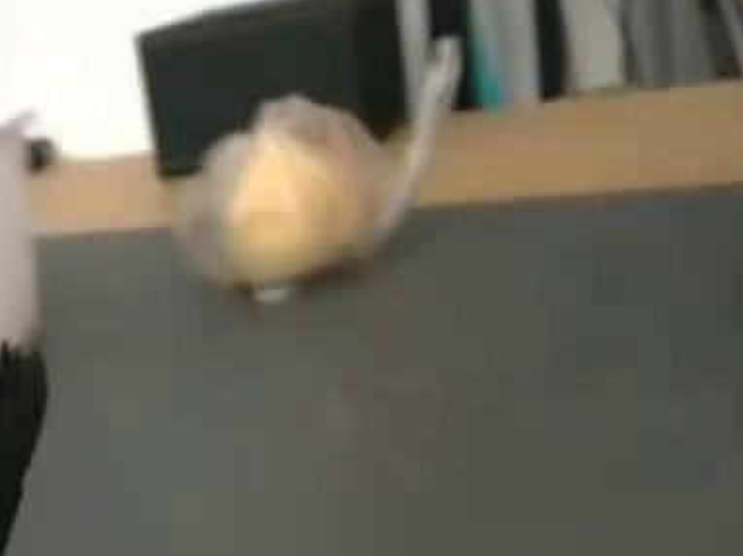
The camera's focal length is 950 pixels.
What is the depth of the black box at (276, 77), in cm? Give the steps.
Real size ≈ 21.8 cm
Edge pixels: (148, 102), (400, 53)
Apparent size = √((400 - 148)² + (102 - 53)²) = 257 px
Depth = focal length · real size / apparent size = 950 · 21.8 / 257 = 80.6 cm
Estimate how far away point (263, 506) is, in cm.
34.4
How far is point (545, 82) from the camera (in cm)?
147.4
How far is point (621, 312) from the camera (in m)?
0.422
